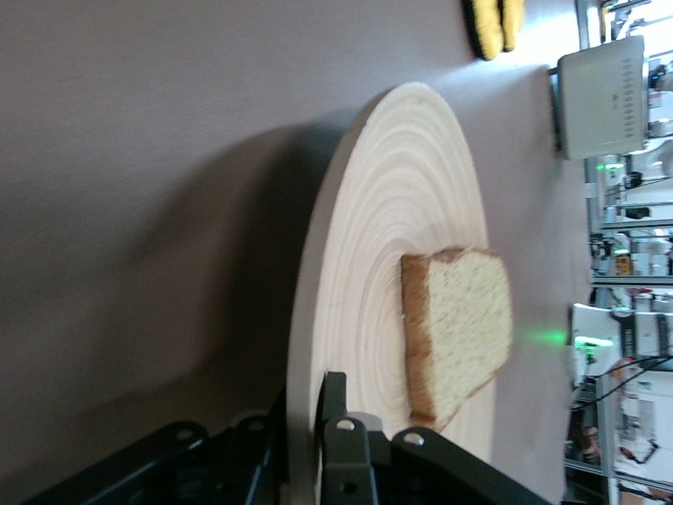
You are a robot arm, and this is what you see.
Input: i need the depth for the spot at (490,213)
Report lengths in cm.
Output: 50.3 cm
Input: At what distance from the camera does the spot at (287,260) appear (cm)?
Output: 20.8 cm
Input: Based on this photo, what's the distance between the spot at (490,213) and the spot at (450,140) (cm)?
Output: 25.7 cm
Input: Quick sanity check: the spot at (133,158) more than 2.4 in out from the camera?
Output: Yep
